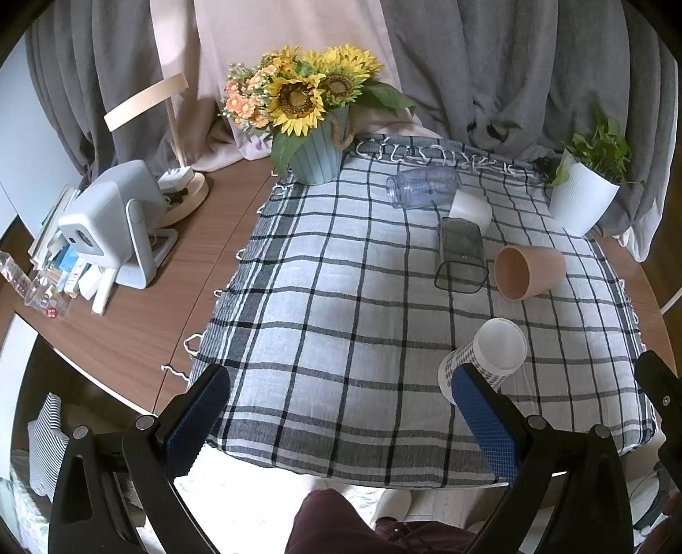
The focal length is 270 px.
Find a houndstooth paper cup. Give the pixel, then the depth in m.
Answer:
(489, 357), 0.194 m

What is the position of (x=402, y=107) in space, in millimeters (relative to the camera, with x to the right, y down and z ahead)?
(116, -325, 435)

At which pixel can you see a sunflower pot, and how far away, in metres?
[315,154], 0.453 metres

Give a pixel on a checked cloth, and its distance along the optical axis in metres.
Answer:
(335, 307), 0.337 metres

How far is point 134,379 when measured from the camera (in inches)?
11.09

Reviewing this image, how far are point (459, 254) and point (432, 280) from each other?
0.061 meters

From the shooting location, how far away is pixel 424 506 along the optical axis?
674mm

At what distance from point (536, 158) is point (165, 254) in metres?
0.842

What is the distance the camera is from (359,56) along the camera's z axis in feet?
1.127

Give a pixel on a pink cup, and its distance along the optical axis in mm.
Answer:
[526,271], 300 mm

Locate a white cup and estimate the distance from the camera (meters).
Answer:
[471, 207], 0.361 meters

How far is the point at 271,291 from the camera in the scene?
1.172ft

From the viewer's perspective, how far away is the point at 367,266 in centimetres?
37.5

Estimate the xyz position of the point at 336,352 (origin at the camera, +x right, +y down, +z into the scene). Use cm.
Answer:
(-0.5, 8.6, 30.0)

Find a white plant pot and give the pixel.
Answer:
(582,201)

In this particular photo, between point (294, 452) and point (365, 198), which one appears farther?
point (365, 198)

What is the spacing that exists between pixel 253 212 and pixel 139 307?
0.271 m

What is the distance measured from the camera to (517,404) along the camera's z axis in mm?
237

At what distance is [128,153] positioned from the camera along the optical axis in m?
0.568

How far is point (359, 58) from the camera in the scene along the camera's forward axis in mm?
347

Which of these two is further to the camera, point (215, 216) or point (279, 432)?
point (215, 216)

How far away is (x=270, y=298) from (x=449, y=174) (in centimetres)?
34.8

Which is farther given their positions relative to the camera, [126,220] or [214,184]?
[214,184]
